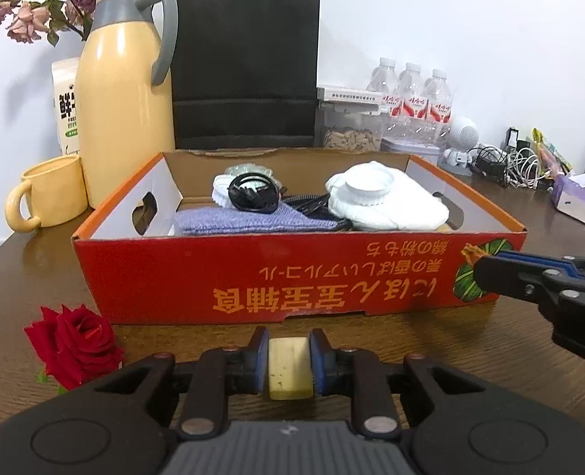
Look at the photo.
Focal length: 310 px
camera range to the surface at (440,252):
7 inches
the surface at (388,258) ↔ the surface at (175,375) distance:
6 inches
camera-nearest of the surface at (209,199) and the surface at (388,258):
The surface at (388,258)
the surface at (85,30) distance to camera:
14 inches
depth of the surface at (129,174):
14 inches
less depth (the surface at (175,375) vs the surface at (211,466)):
The surface at (211,466)
